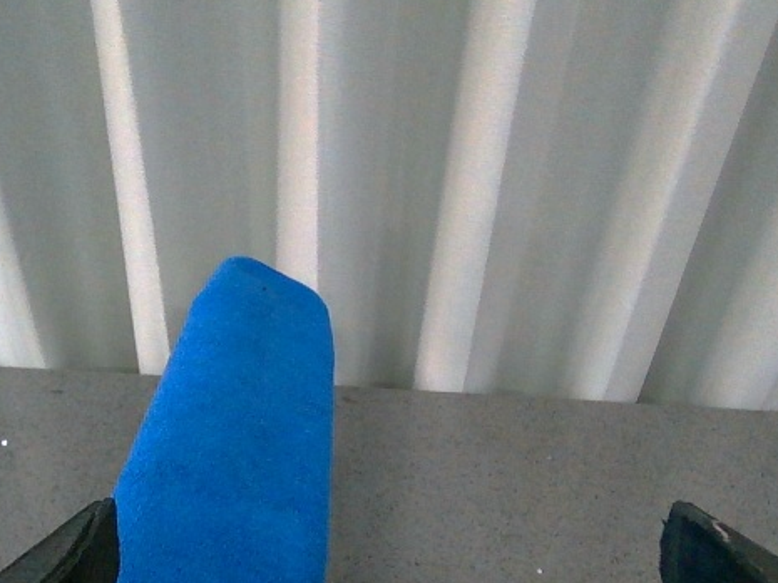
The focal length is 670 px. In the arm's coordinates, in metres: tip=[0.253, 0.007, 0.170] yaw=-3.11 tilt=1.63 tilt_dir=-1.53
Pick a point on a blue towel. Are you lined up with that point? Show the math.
Blue towel: at (223, 486)
Spot straight below the gripper: below the image
Error right in the image ≈ -0.053 m
Error up in the image ≈ 0.192 m
Image right, in the arm's axes = (cos(yaw), sin(yaw)) = (cos(-3.11), sin(-3.11)) = (-1.000, -0.032)
Image up, in the arm's axes = (-sin(yaw), cos(yaw)) = (0.032, -1.000)
Move = error right × image right + error up × image up = -0.053 × (-1.000, -0.032) + 0.192 × (0.032, -1.000) = (0.059, -0.190) m
New position = tip + move = (0.253, 0.007) + (0.059, -0.190) = (0.312, -0.183) m
Distance to move = √(0.059² + (-0.190)²) = 0.199 m
Lined up (within 0.02 m)? 0.199 ≥ 0.02, so no
